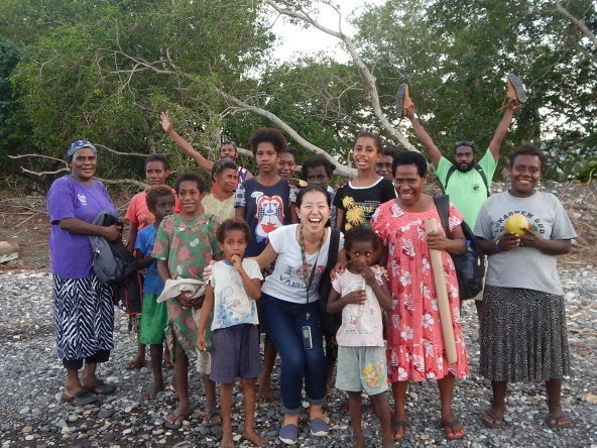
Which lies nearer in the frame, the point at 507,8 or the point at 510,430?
the point at 510,430

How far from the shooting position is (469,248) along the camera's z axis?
11.2 ft

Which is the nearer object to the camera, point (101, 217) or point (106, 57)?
point (101, 217)

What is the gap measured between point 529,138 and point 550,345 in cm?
1302

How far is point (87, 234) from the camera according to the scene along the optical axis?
409 centimetres

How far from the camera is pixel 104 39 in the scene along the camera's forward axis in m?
11.2

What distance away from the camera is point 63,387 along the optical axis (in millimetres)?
4582

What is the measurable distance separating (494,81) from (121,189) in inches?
397

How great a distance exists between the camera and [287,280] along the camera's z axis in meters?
3.60

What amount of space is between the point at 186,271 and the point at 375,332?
137 cm

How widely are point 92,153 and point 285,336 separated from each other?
2165 millimetres

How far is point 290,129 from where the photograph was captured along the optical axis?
41.9 ft

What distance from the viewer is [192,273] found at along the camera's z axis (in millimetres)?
3683

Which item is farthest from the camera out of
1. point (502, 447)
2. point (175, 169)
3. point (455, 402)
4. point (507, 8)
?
point (507, 8)

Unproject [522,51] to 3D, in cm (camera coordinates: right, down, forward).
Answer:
(561, -430, 1318)

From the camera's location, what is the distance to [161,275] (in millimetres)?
3754

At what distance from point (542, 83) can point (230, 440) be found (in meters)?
13.2

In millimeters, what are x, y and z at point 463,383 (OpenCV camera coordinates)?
(1372, 1331, 4389)

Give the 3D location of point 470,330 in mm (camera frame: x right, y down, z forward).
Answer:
(1964, 1215, 6024)

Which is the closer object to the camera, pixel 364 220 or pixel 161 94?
pixel 364 220

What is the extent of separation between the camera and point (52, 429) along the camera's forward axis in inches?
152

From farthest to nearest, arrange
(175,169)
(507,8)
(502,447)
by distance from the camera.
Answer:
(507,8) → (175,169) → (502,447)

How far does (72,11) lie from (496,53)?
11779 millimetres
